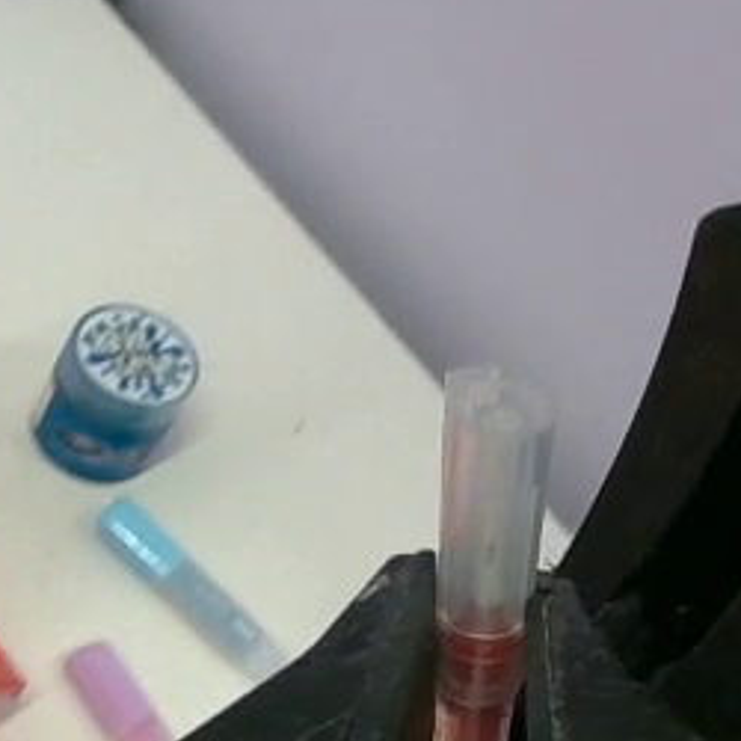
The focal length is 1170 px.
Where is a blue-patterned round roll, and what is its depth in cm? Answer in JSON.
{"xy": [128, 360], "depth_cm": 55.7}
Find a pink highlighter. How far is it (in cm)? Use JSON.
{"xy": [102, 680], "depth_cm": 52.4}
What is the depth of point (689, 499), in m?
0.149
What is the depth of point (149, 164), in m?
0.742
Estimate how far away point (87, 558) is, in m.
0.567
